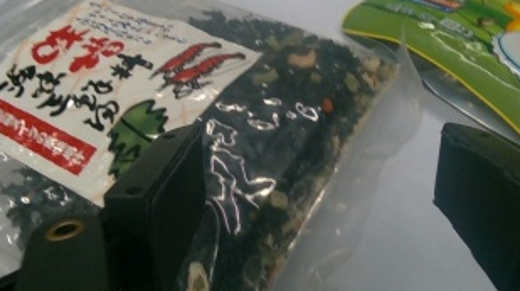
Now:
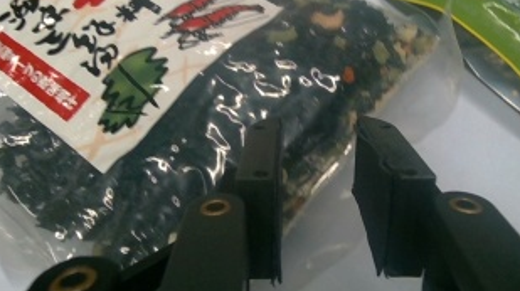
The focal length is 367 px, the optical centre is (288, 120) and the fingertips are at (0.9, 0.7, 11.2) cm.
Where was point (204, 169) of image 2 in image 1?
[214, 201]
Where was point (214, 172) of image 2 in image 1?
[223, 203]
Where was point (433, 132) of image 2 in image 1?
[406, 145]
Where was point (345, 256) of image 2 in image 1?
[346, 260]
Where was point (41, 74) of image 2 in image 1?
[46, 135]
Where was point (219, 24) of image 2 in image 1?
[208, 73]
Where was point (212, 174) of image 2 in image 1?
[221, 205]
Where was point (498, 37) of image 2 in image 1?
[448, 60]
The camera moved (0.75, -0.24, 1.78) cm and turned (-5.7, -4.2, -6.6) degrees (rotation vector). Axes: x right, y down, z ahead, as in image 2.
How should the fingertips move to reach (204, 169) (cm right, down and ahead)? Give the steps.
Match in image 1: (214, 201)
Lens distortion: small
Corrected for the turn = (214, 201) rotated by (5.7, 4.2, 6.6) degrees = (236, 156)
Parallax in x = 236 - 204 = 32 px
Pixels from centre = 236 - 288 = -52 px
Depth = (focal length * move right - pixels from centre * move ahead) / parallax = (367 * 0.75 - (-52) * 1.78) / 32 = (275.25 - (-92.56)) / 32 = 367.81 / 32 = 11.5 cm
Right of the camera = (x - centre x) * depth / focal length = (204 - 288) * 11.5 / 367 = -2.6 cm
Down from the camera = (y - centre y) * depth / focal length = (169 - 120) * 11.5 / 367 = 1.5 cm
From the fingertips = (right, down, depth) - fingertips = (-2.6, 1.5, 11.5) - (0.9, 0.7, 11.2) = (-3.5, 0.8, 0.3) cm
Between the fingers? maybe
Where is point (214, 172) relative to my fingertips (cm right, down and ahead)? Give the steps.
Match in image 1: (223, 203)
Lens distortion: small
Corrected for the turn = (223, 203) rotated by (5.7, 4.2, 6.6) degrees = (244, 158)
Parallax in x = 244 - 214 = 30 px
Pixels from centre = 244 - 288 = -44 px
Depth = (focal length * move right - pixels from centre * move ahead) / parallax = (367 * 0.75 - (-44) * 1.78) / 30 = (275.25 - (-78.32)) / 30 = 353.57 / 30 = 11.8 cm
Right of the camera = (x - centre x) * depth / focal length = (214 - 288) * 11.8 / 367 = -2.4 cm
Down from the camera = (y - centre y) * depth / focal length = (172 - 120) * 11.8 / 367 = 1.7 cm
From the fingertips = (right, down, depth) - fingertips = (-2.4, 1.7, 11.8) - (0.9, 0.7, 11.2) = (-3.3, 1.0, 0.6) cm
Between the fingers? maybe
